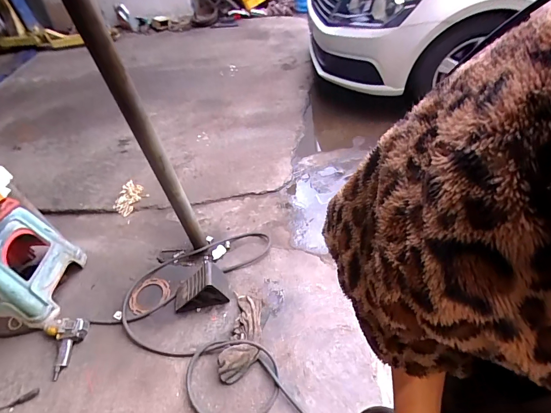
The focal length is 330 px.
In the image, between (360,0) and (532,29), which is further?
(360,0)

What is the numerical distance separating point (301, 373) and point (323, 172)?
3.899 feet

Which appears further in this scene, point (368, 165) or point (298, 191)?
point (298, 191)

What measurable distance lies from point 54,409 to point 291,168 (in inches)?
64.86

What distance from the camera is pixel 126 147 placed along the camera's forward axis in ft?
7.910

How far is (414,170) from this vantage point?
212 millimetres

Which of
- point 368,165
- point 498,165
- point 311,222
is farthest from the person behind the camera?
point 311,222

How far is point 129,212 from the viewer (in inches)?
80.39

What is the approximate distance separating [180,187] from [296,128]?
3.969ft

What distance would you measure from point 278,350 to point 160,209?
1160 millimetres

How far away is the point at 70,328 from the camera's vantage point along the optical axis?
1.436m

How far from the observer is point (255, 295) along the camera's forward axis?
1.516 meters

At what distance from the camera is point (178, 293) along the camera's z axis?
1.568 m

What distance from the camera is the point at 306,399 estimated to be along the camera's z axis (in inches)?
47.92

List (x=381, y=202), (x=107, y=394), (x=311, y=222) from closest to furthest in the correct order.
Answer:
1. (x=381, y=202)
2. (x=107, y=394)
3. (x=311, y=222)

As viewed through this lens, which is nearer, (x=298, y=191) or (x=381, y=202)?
(x=381, y=202)

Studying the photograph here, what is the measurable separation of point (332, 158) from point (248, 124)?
69.5 centimetres

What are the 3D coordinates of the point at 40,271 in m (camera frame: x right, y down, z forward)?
(-1.018, 0.282, 1.449)

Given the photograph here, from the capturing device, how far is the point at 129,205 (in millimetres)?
2032

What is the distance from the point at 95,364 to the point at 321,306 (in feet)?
3.203

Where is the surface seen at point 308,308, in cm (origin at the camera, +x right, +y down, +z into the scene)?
(14.3, 44.2, 145.7)

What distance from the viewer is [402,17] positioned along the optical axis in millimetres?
1703

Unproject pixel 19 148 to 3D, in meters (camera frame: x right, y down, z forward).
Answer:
(-1.801, -0.406, 2.357)
